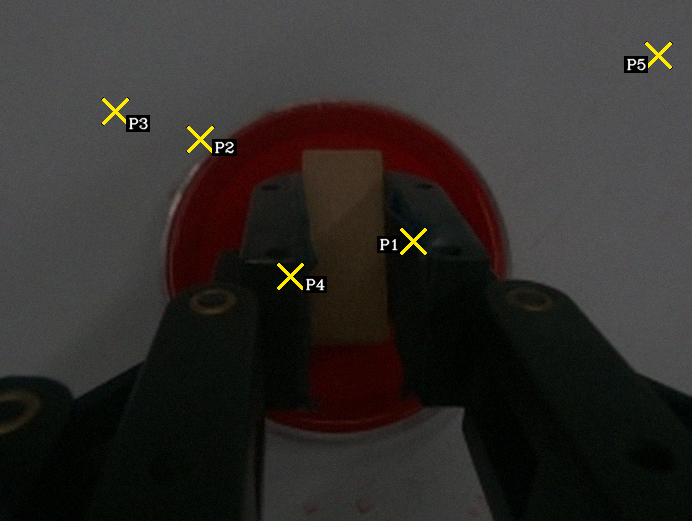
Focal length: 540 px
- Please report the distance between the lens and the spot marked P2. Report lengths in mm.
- 143 millimetres
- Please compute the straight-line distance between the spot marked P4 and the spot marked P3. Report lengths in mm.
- 93 millimetres
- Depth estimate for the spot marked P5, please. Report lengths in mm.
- 153 millimetres
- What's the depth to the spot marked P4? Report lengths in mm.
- 81 millimetres
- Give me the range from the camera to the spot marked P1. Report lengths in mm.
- 89 millimetres
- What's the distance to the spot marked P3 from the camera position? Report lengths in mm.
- 143 millimetres
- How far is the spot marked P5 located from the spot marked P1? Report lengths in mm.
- 112 millimetres
